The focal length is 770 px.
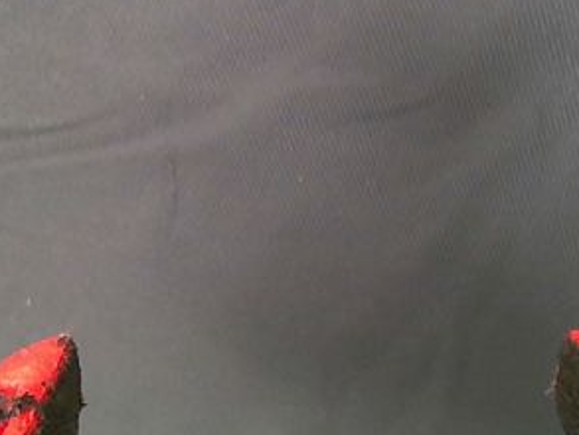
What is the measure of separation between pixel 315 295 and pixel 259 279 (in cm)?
1.5

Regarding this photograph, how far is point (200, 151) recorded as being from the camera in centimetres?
18.5

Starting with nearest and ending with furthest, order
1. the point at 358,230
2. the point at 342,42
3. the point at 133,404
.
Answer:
the point at 342,42 → the point at 358,230 → the point at 133,404

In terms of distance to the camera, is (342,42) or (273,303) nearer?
(342,42)

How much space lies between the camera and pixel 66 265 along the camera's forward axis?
198 mm

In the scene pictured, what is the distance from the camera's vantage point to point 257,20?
17.2cm

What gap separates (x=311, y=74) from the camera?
0.177 metres

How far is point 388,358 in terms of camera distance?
0.211 meters

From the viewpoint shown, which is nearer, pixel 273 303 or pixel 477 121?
pixel 477 121

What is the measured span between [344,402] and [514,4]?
0.115 m

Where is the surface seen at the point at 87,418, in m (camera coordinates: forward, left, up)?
(0.220, 0.058, -0.058)

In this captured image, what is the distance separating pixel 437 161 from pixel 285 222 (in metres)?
0.040

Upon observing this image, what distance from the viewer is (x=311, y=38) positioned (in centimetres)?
17.4

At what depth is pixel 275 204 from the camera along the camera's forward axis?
0.627ft

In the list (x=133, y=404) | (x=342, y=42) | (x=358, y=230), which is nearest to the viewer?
(x=342, y=42)

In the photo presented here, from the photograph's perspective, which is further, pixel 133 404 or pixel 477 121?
pixel 133 404

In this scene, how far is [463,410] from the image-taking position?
0.218 m

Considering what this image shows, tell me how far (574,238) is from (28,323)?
0.145 metres

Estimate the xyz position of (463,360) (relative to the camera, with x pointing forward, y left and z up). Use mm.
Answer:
(211, -47, -39)

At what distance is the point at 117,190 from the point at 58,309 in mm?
40

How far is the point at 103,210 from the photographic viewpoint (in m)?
0.192

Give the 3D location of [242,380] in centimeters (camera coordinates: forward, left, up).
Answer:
(21.4, 1.3, -4.5)

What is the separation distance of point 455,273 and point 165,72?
0.090 metres
